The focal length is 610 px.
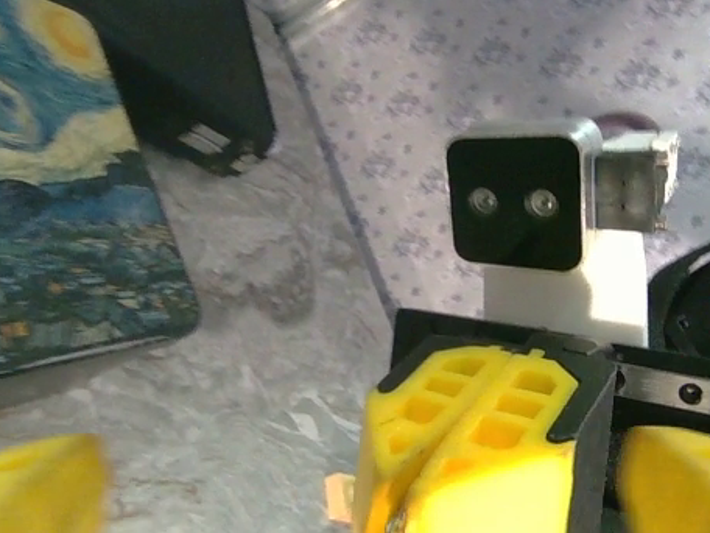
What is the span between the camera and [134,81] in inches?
15.10

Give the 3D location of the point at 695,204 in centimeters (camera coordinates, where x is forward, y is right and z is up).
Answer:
(64.8, 36.5, 6.6)

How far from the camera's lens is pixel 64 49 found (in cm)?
28.1

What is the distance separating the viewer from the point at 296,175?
2.151 ft

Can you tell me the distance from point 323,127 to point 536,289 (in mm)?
687

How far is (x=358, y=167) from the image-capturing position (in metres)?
0.825

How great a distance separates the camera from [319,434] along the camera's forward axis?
0.488 meters

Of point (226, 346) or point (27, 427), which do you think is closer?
point (27, 427)

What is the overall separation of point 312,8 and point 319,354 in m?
0.537

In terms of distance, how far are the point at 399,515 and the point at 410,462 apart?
0.011 metres

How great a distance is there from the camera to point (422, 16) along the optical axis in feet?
2.596

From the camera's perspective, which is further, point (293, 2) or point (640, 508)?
point (293, 2)

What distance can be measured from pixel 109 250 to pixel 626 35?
25.54 inches

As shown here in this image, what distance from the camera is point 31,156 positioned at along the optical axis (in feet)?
0.787

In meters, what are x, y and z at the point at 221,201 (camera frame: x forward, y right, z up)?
(0.508, -0.111, 0.054)

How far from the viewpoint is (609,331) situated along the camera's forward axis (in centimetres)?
18.7

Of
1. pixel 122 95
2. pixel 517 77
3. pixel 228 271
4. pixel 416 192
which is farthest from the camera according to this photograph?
pixel 416 192

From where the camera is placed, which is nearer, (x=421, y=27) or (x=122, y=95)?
(x=122, y=95)

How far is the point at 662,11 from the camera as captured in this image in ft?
2.185

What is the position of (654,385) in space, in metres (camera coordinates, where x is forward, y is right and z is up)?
(0.173, 0.085, -0.034)

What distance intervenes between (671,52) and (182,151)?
54.4 cm

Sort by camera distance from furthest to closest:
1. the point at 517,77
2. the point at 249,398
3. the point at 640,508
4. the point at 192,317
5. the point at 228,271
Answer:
the point at 517,77
the point at 228,271
the point at 249,398
the point at 192,317
the point at 640,508

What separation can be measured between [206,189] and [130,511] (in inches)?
10.21
